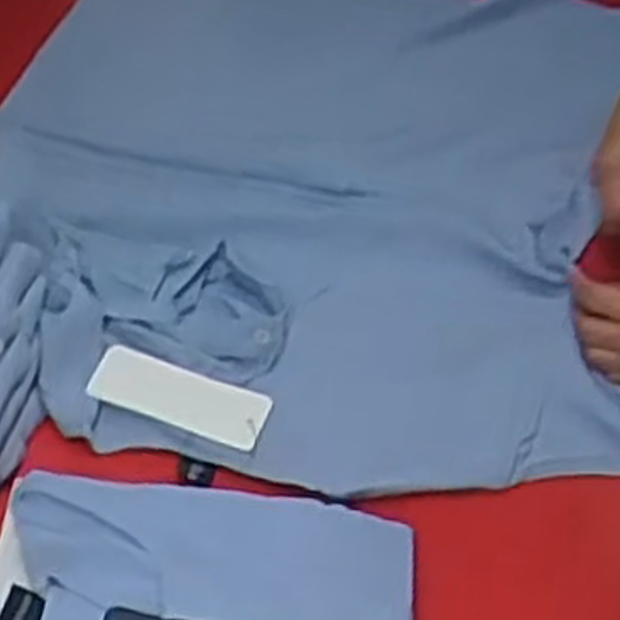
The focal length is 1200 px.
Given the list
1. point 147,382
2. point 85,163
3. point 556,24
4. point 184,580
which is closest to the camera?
point 184,580

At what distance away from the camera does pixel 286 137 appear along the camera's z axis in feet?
3.23

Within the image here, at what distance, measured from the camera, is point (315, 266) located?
0.91 metres

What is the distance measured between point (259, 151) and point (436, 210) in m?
0.15

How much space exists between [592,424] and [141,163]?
420mm

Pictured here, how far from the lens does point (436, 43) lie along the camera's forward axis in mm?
1084

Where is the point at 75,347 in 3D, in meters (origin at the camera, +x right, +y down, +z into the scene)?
(-0.161, 0.026, 0.824)

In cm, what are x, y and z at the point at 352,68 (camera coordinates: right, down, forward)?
(3.6, -20.7, 104.5)

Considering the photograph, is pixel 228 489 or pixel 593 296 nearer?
pixel 228 489

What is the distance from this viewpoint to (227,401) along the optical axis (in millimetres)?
827

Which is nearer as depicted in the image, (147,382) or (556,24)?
(147,382)

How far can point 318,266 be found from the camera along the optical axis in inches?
35.69

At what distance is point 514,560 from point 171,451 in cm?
23.6

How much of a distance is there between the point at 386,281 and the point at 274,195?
118 mm

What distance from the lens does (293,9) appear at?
1109 millimetres

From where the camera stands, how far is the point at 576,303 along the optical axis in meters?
0.86

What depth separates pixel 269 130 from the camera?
0.98 meters

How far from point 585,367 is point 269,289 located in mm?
234

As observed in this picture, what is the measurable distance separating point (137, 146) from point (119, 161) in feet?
0.08

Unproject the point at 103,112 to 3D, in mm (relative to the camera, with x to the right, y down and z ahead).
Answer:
(-172, -164, 1012)

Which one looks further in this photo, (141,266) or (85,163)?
(85,163)

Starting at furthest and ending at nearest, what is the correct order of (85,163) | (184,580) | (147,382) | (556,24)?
(556,24) → (85,163) → (147,382) → (184,580)

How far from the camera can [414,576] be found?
74.5 cm
